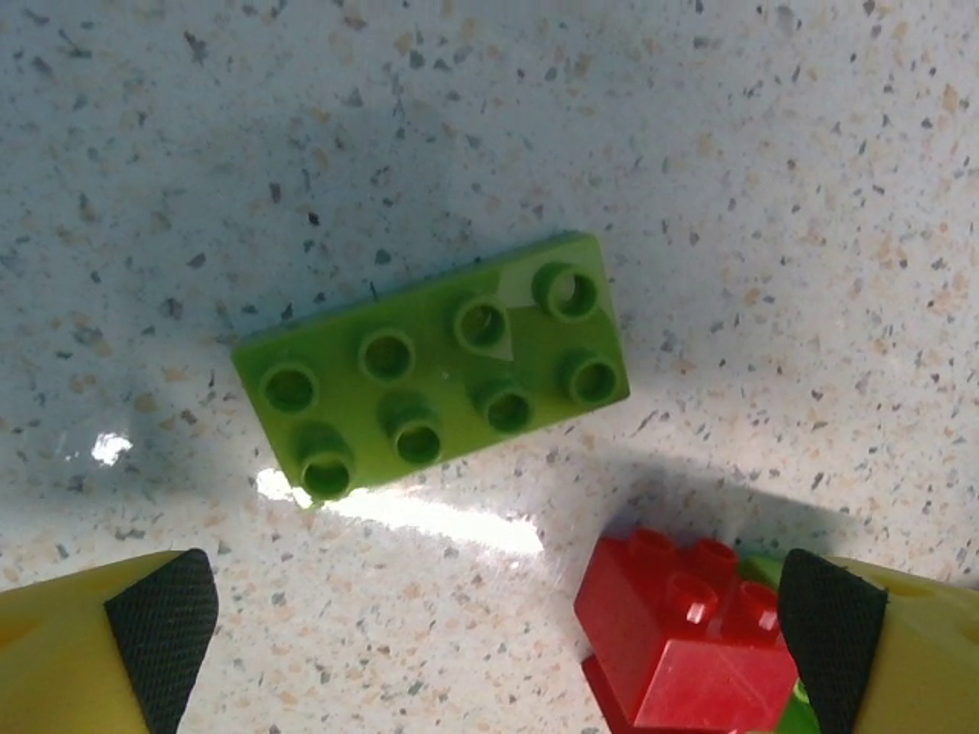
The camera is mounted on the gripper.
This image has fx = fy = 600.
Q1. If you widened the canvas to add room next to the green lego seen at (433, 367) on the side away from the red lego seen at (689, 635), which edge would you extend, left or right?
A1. left

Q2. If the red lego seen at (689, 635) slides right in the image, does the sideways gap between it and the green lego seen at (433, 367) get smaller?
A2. no

